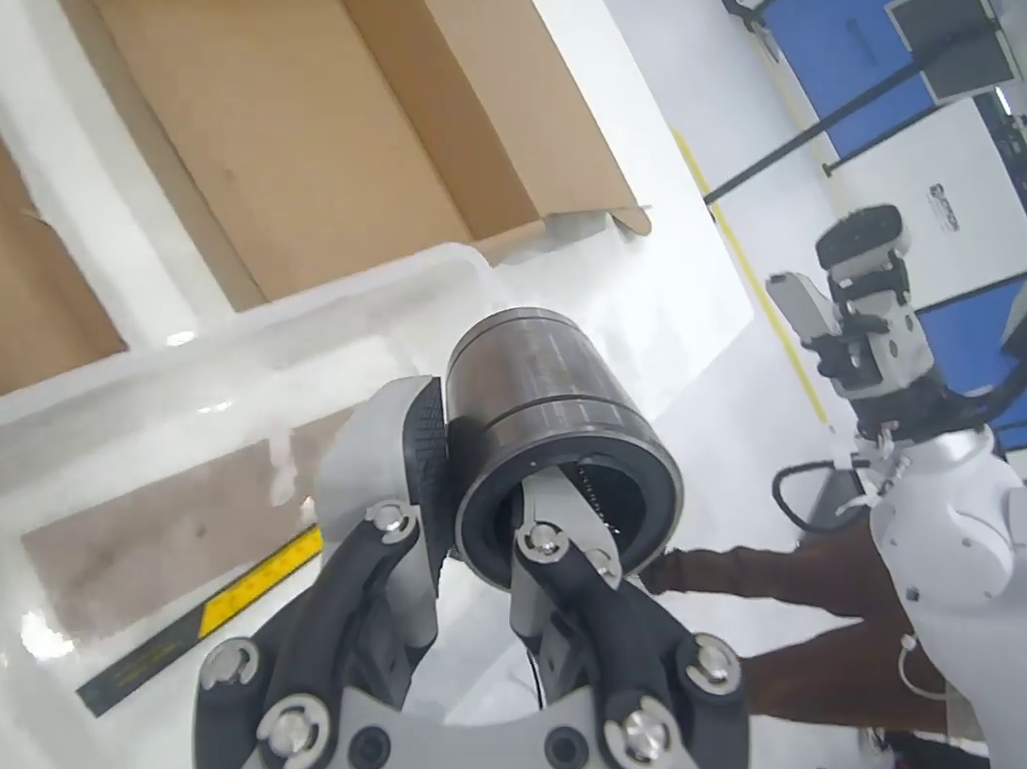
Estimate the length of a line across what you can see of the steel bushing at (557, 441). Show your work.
Physical span ≈ 5.0 cm
Endpoints: (448, 458), (650, 427)
Span in the image = √((650 − 448)² + (458 − 427)²) = 204 px
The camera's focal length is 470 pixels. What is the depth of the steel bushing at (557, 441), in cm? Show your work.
Depth = focal length × physical span / span in the image = 470 × 5.0 / 204 = 11.5 cm
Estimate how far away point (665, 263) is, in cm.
55.2
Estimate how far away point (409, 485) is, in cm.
10.4
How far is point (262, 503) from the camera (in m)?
0.262
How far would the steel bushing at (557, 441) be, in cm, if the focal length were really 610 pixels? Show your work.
Depth = focal length × physical span / span in the image = 610 × 5.0 / 204 = 15.0 cm
